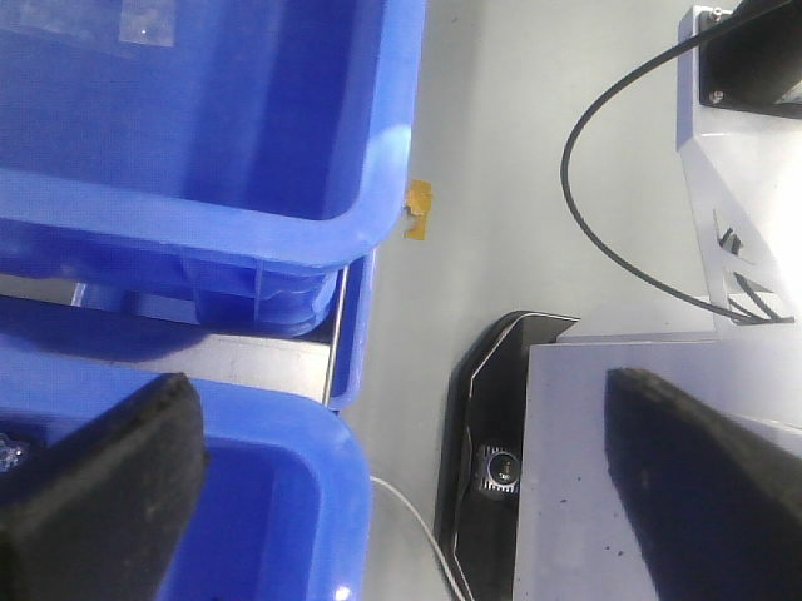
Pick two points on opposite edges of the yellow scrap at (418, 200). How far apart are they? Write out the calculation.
Actual size ≈ 12.2 cm
Opposite edges: (411, 238), (423, 180)
Size in pixels = √((423 - 411)² + (238 - 180)²) = 59 px
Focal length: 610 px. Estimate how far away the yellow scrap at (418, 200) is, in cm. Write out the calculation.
Distance from the camera = focal length × actual size / size in pixels = 610 × 12.2 / 59 = 126.1 cm
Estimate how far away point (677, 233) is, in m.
1.24
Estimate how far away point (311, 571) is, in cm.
16.9
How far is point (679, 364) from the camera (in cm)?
63.2
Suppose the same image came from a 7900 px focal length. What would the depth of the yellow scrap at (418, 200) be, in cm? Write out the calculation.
Distance from the camera = focal length × actual size / size in pixels = 7900 × 12.2 / 59 = 1633.6 cm
